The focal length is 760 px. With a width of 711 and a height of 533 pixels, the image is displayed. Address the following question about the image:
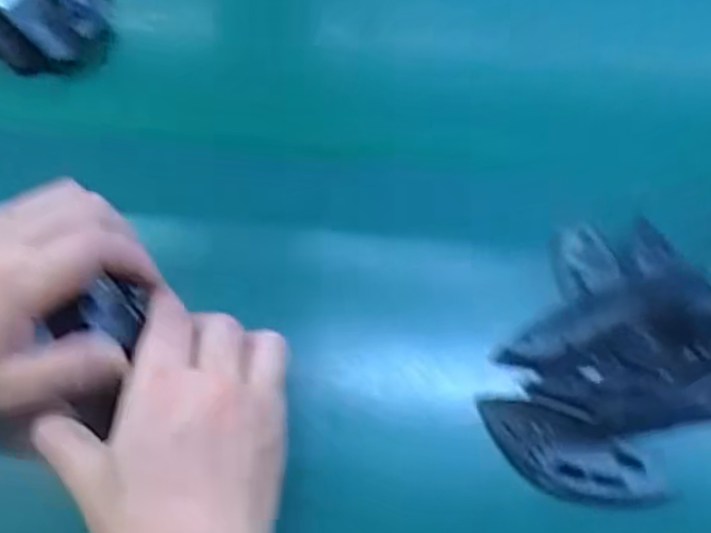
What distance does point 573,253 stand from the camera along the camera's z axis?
1.417 feet

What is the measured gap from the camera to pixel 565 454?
0.38 metres

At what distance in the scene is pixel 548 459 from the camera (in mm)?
384

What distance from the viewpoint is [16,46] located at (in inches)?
19.32

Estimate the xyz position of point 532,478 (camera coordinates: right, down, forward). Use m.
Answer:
(0.089, 0.108, 0.384)

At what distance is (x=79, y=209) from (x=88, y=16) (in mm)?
195

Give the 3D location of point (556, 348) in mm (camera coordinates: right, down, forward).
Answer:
(105, 45, 414)

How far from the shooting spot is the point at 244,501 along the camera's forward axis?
1.029 ft

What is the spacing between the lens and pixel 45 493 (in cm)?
36.4

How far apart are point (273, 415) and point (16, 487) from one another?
0.14m

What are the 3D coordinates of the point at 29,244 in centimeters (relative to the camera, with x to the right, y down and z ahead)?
(-15.1, -1.0, 34.8)

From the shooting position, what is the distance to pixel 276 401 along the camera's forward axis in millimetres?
352

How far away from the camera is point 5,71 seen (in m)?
0.51

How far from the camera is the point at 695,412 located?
0.40 m
